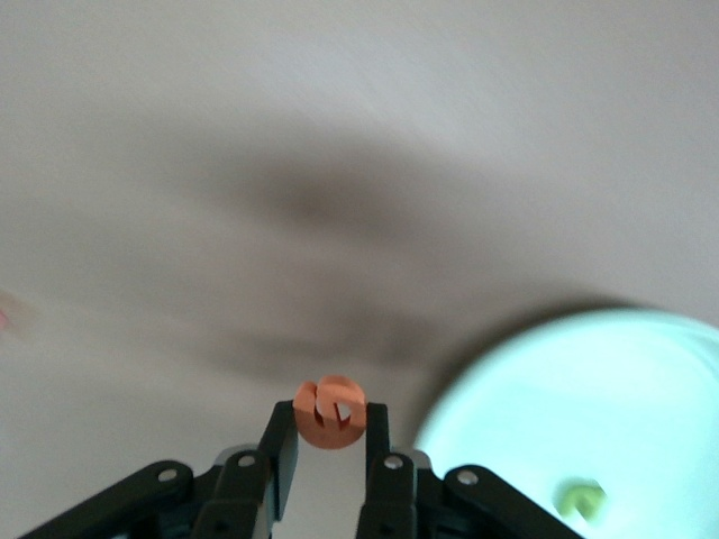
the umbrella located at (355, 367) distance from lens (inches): umbrella not visible
